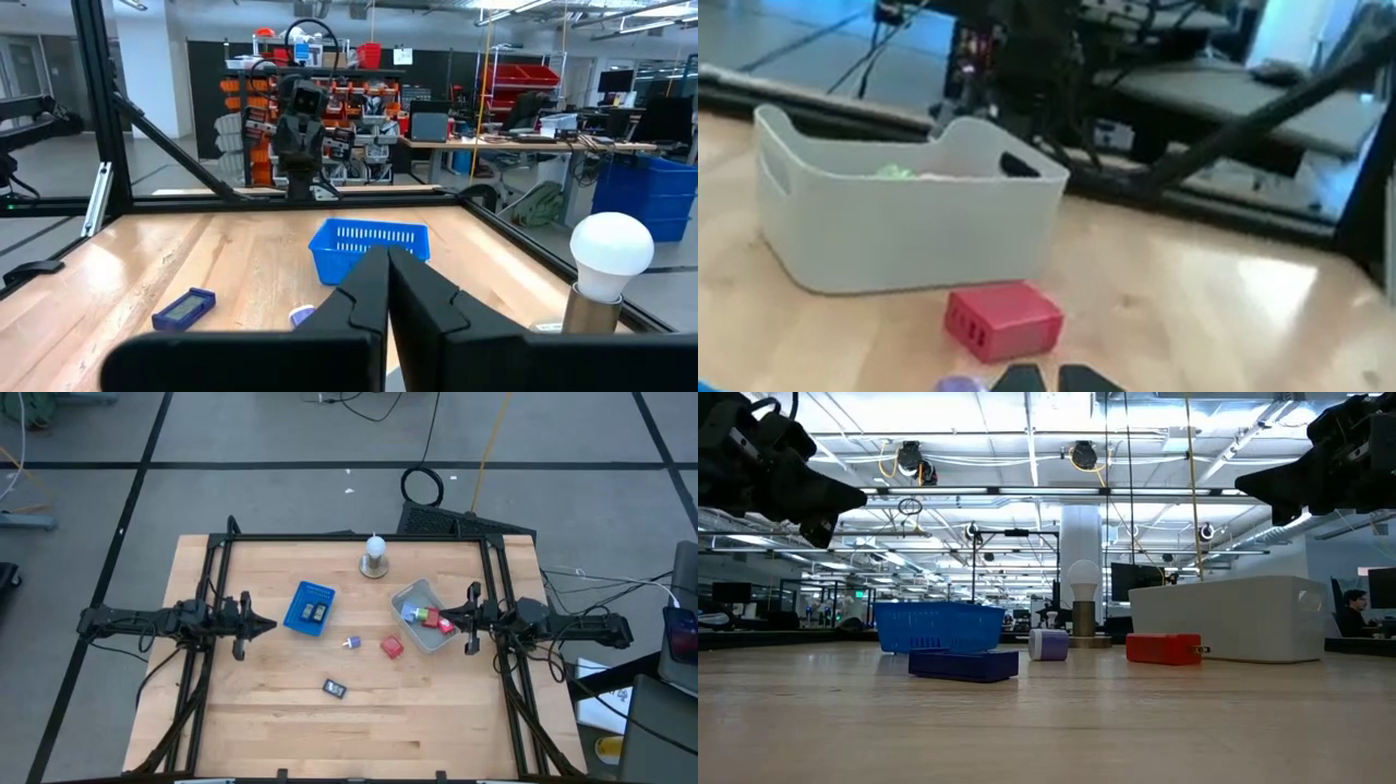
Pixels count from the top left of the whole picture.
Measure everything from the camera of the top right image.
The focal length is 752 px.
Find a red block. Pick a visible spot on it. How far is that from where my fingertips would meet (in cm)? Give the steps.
Where the fingertips would meet: at (1047, 391), depth ≈ 11.0 cm
Red block: at (1006, 319), depth ≈ 47.1 cm
Ahead = object depth - fingertip depth = 47.1 - 11.0 = 36.1 cm
Right of the fingertips ≈ 0.8 cm
Down from the fingertips ≈ 1.8 cm
Distance = sqrt(ahead^2 + right^2 + down^2) = sqrt(36.1^2 + 0.8^2 + 1.8^2) = 36.2 cm
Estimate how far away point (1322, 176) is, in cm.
104.1
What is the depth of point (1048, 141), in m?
0.756
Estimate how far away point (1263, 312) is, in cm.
63.9
